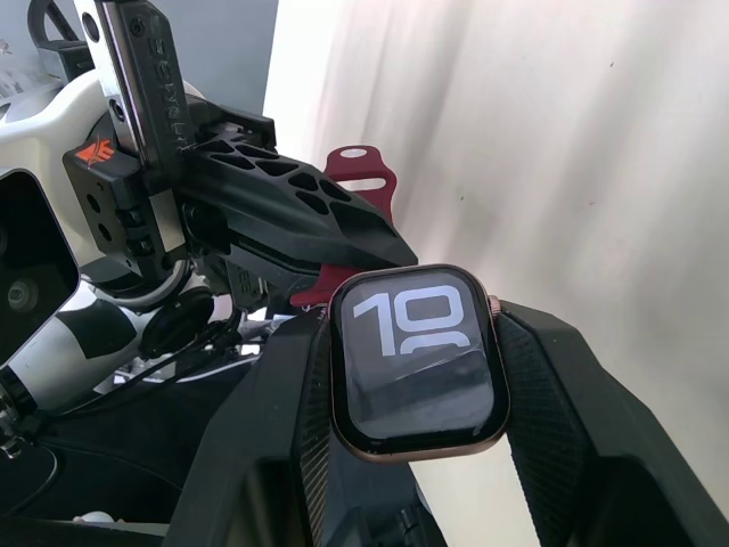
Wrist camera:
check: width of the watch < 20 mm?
no
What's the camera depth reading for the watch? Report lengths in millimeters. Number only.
88
